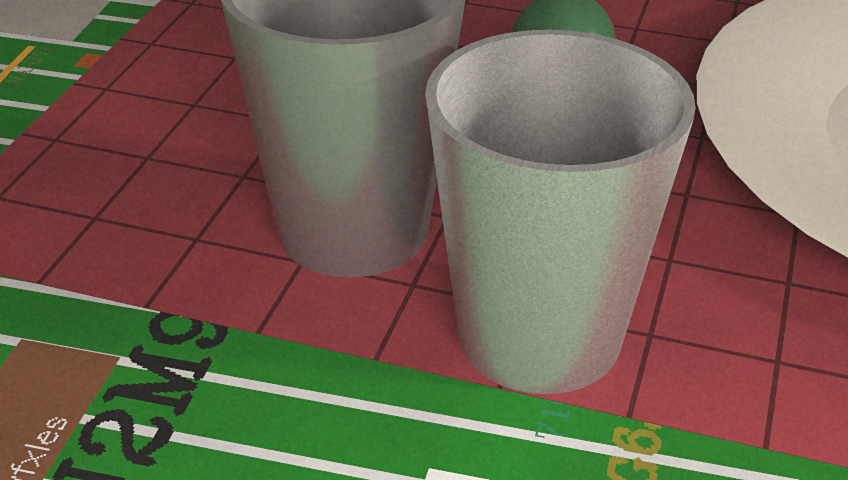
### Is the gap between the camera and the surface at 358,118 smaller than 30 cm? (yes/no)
no

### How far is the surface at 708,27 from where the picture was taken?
55.8 cm

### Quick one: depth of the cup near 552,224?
32.7 cm

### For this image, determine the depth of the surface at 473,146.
32.2 cm

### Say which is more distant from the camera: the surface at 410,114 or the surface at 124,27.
the surface at 124,27

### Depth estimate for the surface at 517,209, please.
32.6 cm

